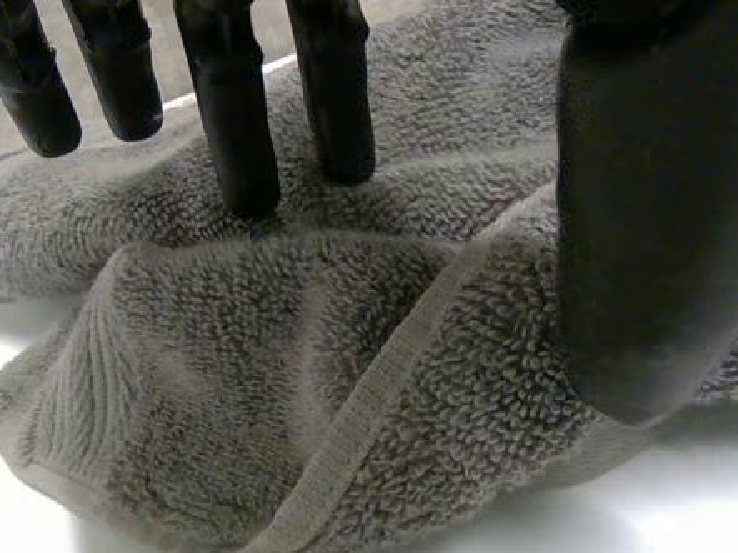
Prompt: Pixel (167, 540) vs pixel (339, 139): is the first one nearer the camera? Return a boolean.
Response: true

Prompt: How far would I have to move to get from pixel (165, 347) to pixel (412, 440) in a straight line?
Response: 2.9 inches

Prompt: Is it the case that pixel (165, 347) lies farther from the camera than pixel (237, 495)? Return a boolean.
Response: true

